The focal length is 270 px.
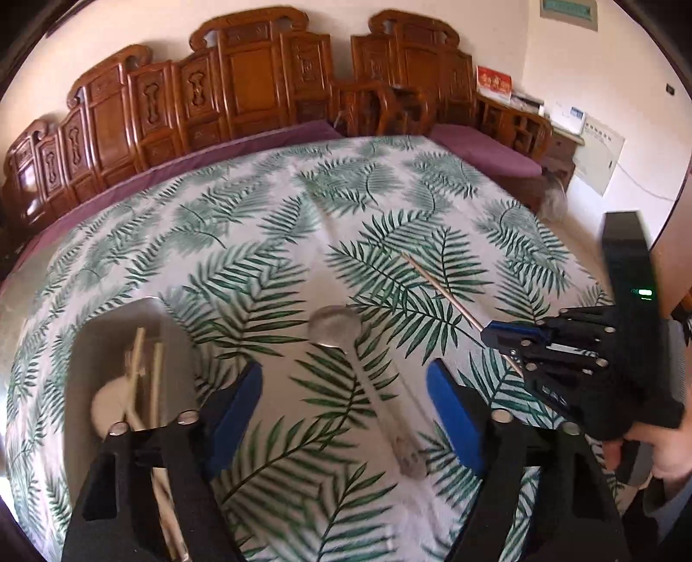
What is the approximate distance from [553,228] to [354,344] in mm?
1656

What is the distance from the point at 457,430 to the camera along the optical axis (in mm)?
82

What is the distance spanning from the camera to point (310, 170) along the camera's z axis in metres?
0.425

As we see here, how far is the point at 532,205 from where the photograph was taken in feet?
3.139

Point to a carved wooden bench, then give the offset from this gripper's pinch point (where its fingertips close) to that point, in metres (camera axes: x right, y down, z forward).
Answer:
(242, 87), offset (-0.433, -0.909, 0.675)

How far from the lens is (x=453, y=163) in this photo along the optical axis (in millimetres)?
472

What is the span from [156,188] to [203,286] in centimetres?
38.2

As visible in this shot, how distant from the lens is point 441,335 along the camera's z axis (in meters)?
0.221

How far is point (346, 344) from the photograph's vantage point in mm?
216

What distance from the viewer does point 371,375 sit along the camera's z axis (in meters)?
0.198

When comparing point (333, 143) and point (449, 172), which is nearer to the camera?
point (449, 172)

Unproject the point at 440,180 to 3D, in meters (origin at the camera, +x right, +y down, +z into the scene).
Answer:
(0.164, -0.197, 0.412)

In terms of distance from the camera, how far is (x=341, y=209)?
1.121 ft

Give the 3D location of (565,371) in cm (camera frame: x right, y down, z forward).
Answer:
(13.5, 4.7, 11.7)

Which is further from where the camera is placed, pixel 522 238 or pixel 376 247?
pixel 522 238

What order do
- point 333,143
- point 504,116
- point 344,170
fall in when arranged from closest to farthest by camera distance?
1. point 344,170
2. point 333,143
3. point 504,116

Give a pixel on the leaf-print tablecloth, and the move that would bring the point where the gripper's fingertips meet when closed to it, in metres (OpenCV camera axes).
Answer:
[277, 225], offset (-0.086, -0.122, 0.190)

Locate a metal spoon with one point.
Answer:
(346, 341)

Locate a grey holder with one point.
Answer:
(87,346)

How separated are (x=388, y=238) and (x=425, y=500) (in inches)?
10.48

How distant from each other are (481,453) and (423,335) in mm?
161
